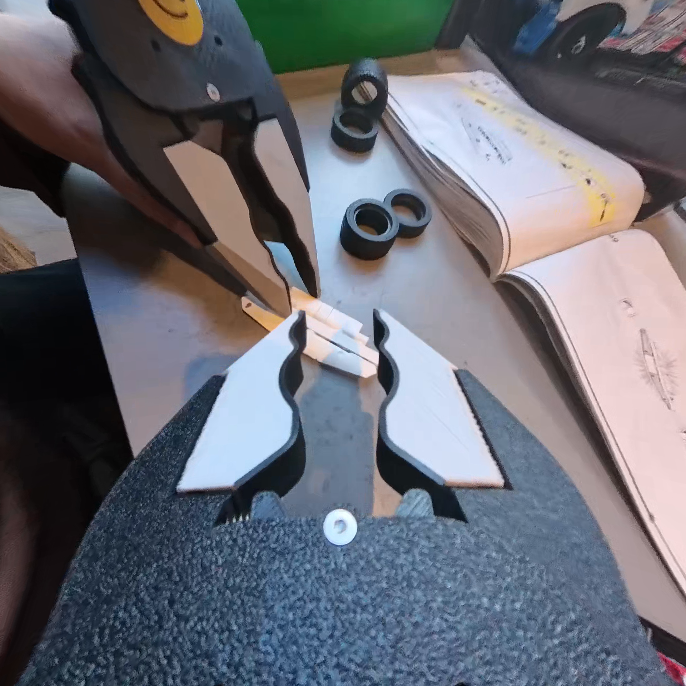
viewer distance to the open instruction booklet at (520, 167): 25.3 centimetres
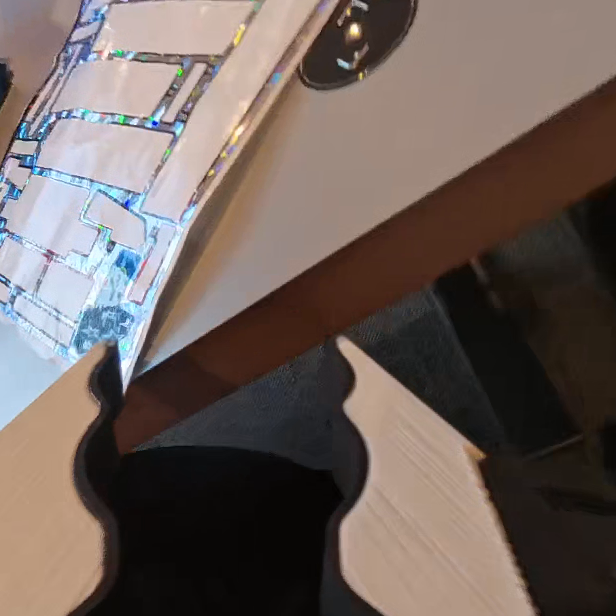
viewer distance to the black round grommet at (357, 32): 17.1 centimetres
